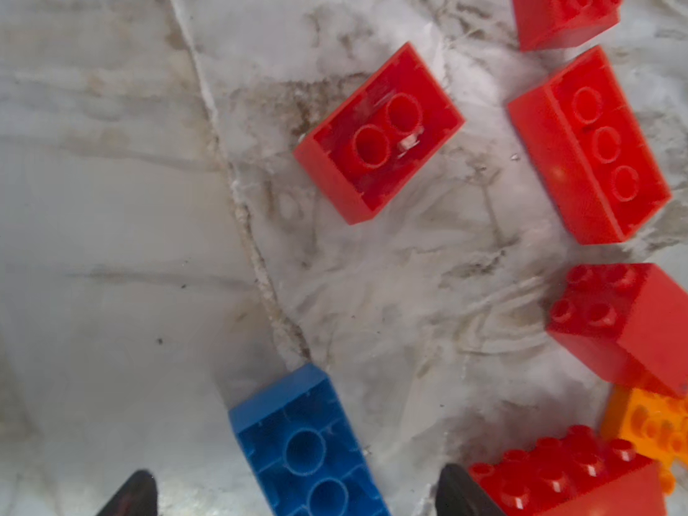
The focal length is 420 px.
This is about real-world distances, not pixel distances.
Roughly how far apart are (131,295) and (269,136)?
6.9 cm

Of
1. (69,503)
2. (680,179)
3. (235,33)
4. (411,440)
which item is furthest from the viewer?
(680,179)

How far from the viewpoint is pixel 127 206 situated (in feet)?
0.417

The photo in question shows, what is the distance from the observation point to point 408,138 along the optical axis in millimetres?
144

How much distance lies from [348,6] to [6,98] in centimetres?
12.0

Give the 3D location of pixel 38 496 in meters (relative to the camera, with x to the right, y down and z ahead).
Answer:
(-0.093, 0.068, 0.115)

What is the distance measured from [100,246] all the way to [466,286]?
5.34 inches

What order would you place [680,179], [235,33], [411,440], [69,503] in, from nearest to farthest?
[69,503] → [235,33] → [411,440] → [680,179]

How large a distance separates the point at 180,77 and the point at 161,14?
0.020 metres

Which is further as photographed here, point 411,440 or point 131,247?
point 411,440

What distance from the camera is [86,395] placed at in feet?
0.397

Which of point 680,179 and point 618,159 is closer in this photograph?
point 618,159

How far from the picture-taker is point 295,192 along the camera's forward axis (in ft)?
0.487

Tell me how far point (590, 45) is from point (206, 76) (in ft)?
0.564

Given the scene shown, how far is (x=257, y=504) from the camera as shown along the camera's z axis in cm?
14.1

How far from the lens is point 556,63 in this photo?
195 millimetres

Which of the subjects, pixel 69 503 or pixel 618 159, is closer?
pixel 69 503

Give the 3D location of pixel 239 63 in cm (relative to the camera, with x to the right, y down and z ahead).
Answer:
(-3.7, -6.3, 14.2)

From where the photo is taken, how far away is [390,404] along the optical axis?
0.524ft

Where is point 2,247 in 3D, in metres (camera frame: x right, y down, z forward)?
(-0.103, -0.003, 0.114)

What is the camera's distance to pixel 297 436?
0.417ft

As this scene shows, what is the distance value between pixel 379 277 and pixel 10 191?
12.5 centimetres

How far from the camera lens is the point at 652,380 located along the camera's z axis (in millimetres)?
169
